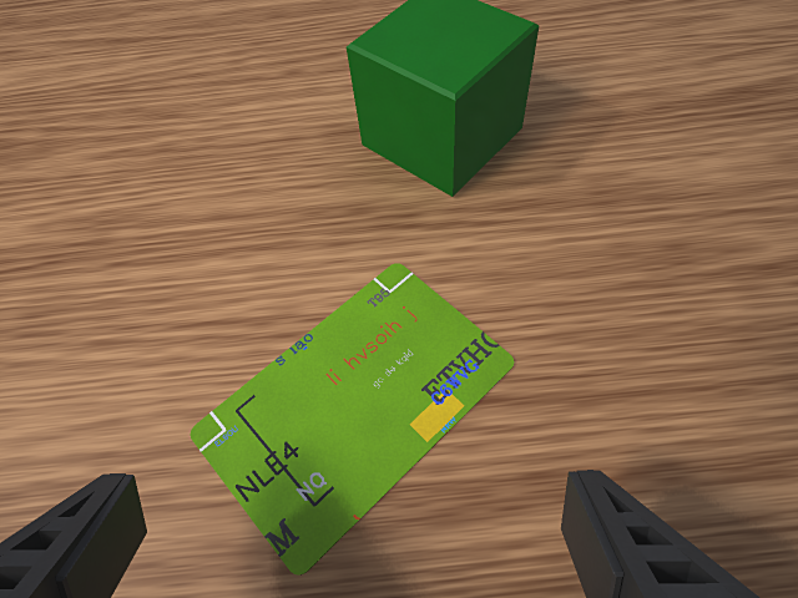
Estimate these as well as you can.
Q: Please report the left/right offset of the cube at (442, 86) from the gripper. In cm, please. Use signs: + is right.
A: +2.3
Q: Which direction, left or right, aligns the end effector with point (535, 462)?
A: right
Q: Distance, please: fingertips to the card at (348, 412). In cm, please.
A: 4.5
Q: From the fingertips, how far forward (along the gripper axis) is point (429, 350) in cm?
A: 5.9
